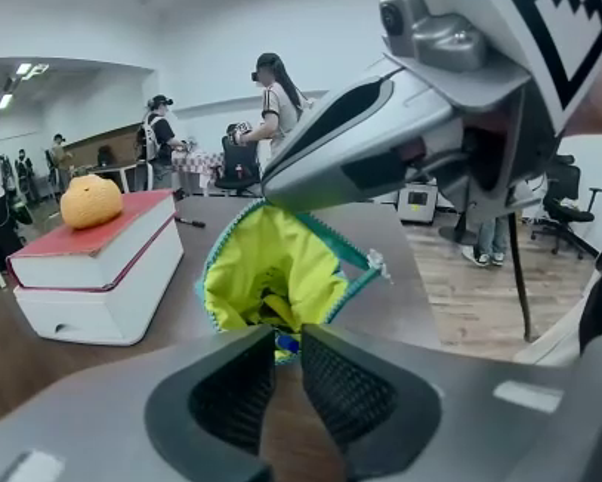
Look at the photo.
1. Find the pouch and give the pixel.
(271,272)
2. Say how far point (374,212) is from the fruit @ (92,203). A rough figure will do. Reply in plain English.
66 centimeters
